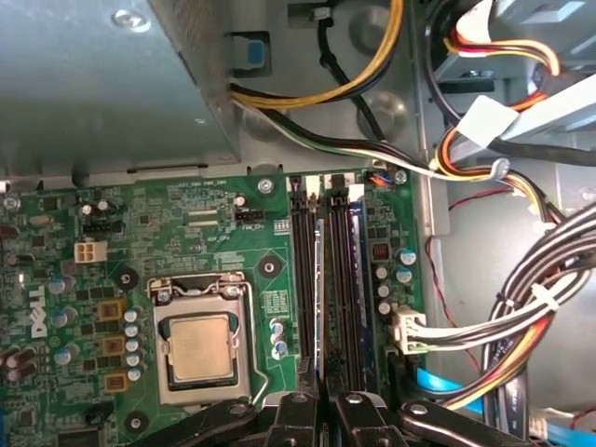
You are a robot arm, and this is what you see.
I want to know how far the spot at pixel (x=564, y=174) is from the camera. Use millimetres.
Close to 160 mm.
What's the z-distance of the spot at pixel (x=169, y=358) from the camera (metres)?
Around 0.188 m.
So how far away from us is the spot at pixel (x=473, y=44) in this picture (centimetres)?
It's about 14.8 cm away.
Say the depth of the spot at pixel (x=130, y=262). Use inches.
I'd say 7.6 in.
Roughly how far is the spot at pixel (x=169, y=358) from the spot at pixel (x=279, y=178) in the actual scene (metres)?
Around 0.110 m.
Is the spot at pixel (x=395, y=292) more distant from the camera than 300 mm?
No.
